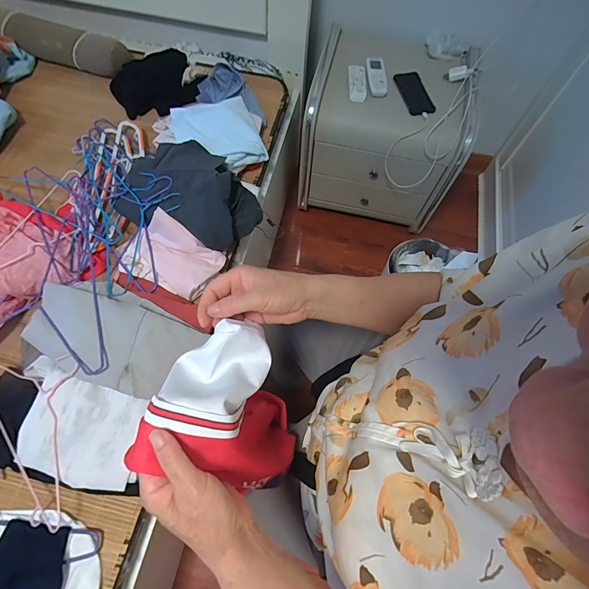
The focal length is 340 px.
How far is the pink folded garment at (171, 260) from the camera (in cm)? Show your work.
Edge pixels: (123, 244), (197, 297)
Real size: about 19.8 cm
Size in pixels = sqrt((197 - 123)^2 + (297 - 244)^2) = 91 px
Distance = focal length * real size / size in pixels = 340 * 19.8 / 91 = 74.0 cm
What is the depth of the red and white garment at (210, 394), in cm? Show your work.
Edge pixels: (236, 320), (237, 491)
Real size: about 21.8 cm
Size in pixels = sqrt((237 - 236)^2 + (491 - 320)^2) = 171 px
Distance = focal length * real size / size in pixels = 340 * 21.8 / 171 = 43.3 cm
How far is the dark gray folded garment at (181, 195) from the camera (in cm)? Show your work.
Edge pixels: (135, 161), (252, 232)
Real size: about 31.3 cm
Size in pixels = sqrt((252 - 135)^2 + (232 - 161)^2) = 137 px
Distance = focal length * real size / size in pixels = 340 * 31.3 / 137 = 77.7 cm
